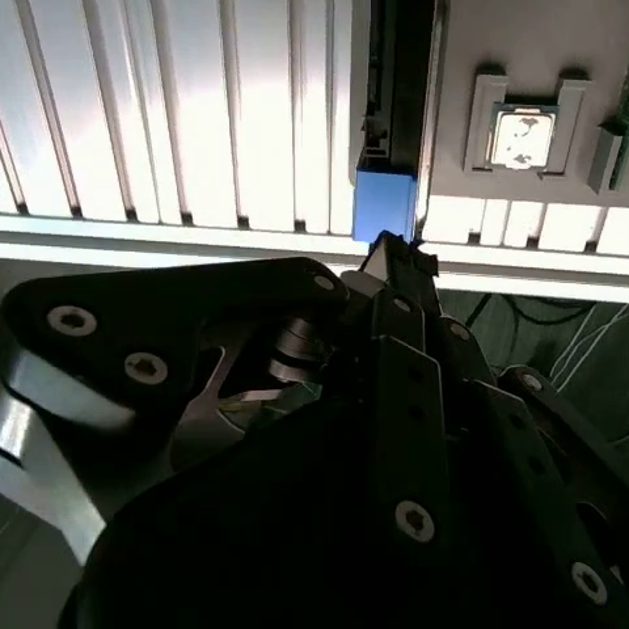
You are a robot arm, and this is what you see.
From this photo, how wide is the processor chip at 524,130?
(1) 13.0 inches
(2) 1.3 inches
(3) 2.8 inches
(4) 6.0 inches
2
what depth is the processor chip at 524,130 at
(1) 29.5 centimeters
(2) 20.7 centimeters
1
